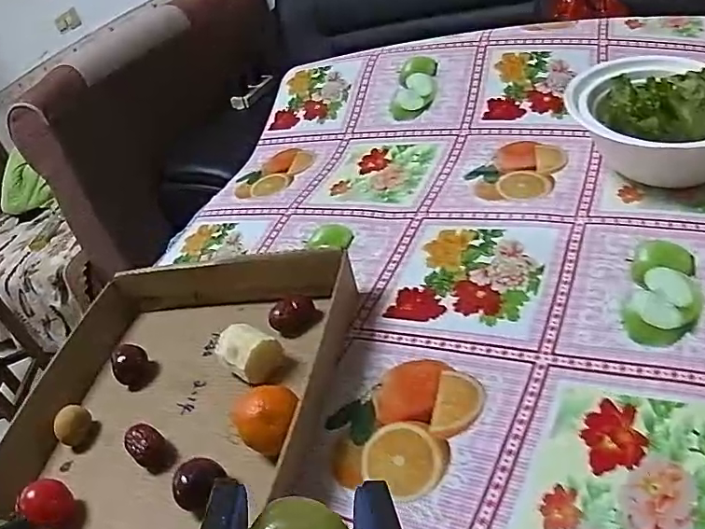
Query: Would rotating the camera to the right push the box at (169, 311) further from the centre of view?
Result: yes
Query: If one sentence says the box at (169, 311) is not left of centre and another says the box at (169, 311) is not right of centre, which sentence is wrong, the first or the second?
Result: the first
